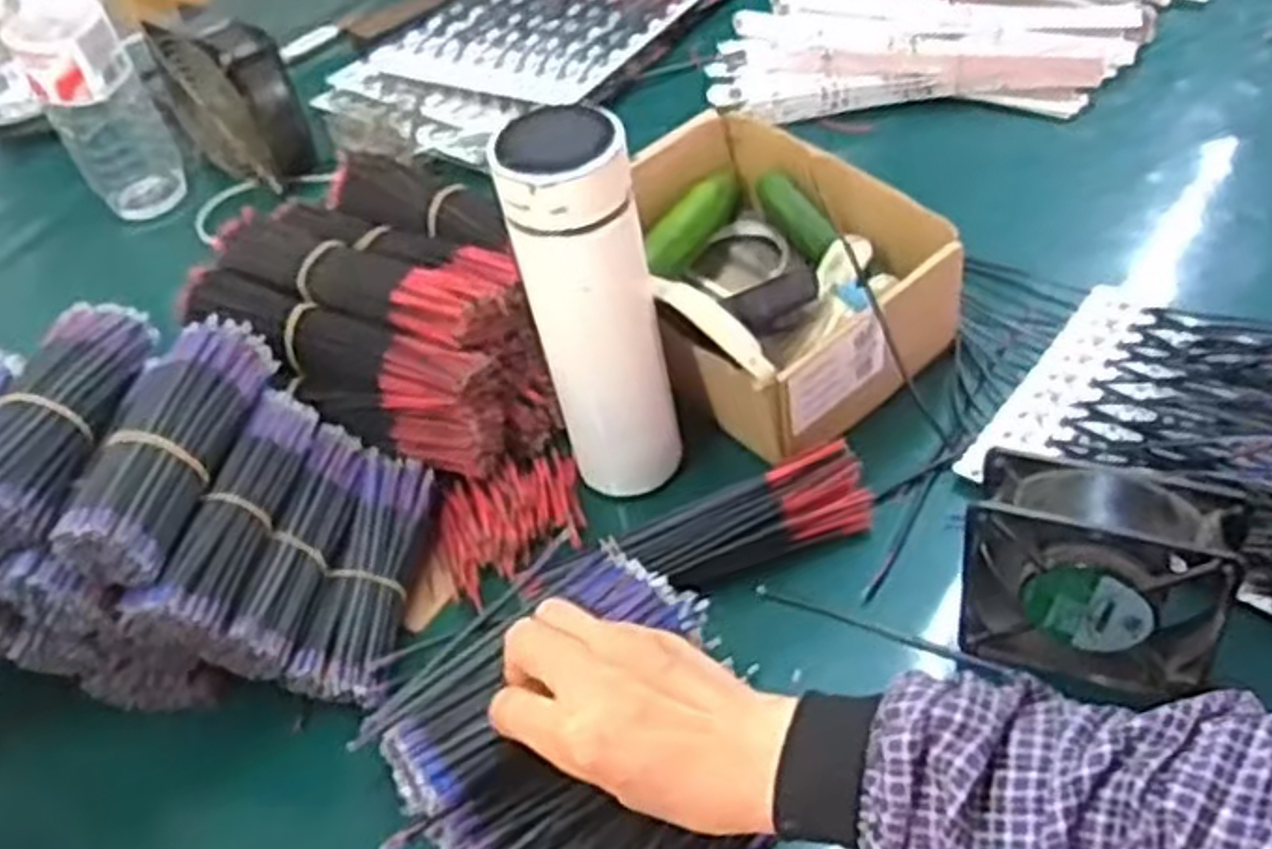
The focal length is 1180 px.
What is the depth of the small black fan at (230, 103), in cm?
92.5
